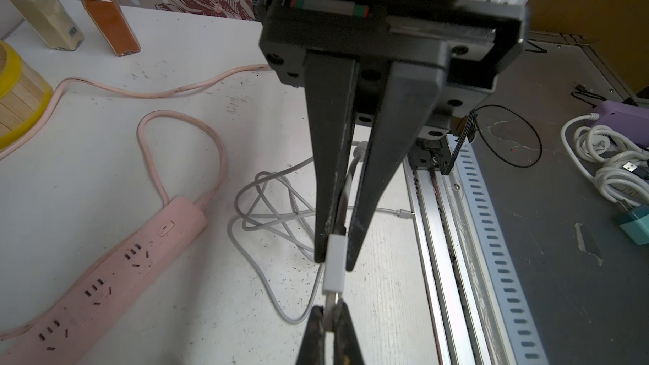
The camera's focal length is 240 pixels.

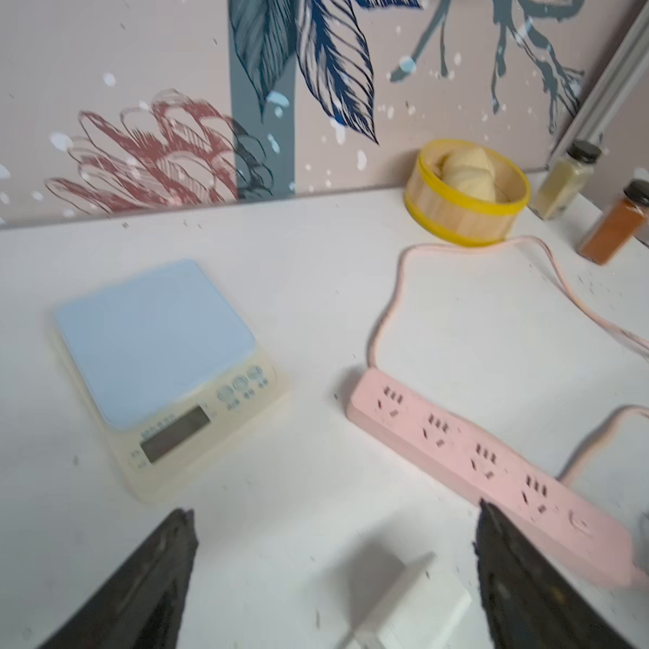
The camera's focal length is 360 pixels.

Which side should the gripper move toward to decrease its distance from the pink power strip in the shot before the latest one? left
